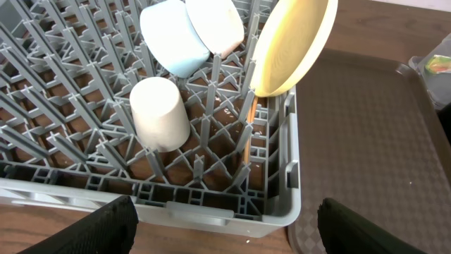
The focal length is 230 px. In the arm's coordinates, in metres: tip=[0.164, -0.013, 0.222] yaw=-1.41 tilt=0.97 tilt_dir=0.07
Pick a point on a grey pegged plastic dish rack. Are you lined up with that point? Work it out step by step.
Grey pegged plastic dish rack: pixel (75, 161)
Spot straight below the gripper: (202, 239)
Gap right in the image: about -0.170 m
Gap up in the image: about 0.087 m
Image right, in the arm's axes = (cos(yaw), sin(yaw)) = (cos(-1.41), sin(-1.41)) = (0.160, -0.987)
Image up, in the arm's axes = (-sin(yaw), cos(yaw)) = (0.987, 0.160)
Move = gap right * image right + gap up * image up = -0.170 * (0.160, -0.987) + 0.087 * (0.987, 0.160) = (0.059, 0.182) m
Goal = tip + move = (0.164, -0.013) + (0.059, 0.182) = (0.223, 0.169) m
Distance to move = sqrt(0.059^2 + 0.182^2) = 0.191 m
Lined up (within 0.02 m)? 0.191 >= 0.02, so no
